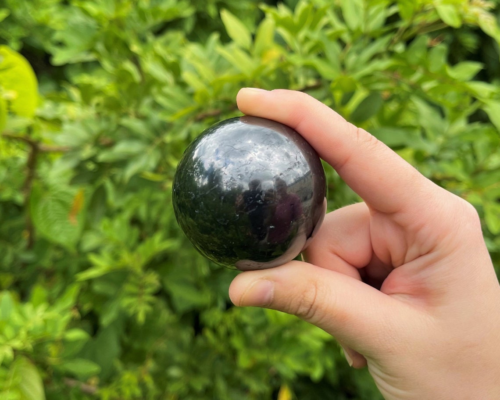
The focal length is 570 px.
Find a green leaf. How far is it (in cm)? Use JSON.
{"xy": [57, 214], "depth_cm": 56.2}
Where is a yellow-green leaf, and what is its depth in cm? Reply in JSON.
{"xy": [236, 29], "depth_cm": 51.9}
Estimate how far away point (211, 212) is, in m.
0.353
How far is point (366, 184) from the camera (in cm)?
39.4
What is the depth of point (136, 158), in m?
0.513
